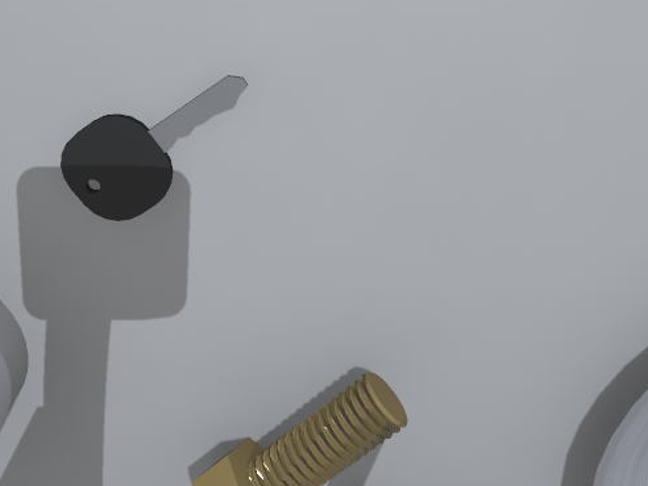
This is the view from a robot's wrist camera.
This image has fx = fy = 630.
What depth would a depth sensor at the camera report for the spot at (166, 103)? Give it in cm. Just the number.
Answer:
16.6
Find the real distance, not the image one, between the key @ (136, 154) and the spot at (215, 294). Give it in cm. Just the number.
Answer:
4.9
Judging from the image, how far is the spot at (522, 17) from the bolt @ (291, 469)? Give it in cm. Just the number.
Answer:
14.3
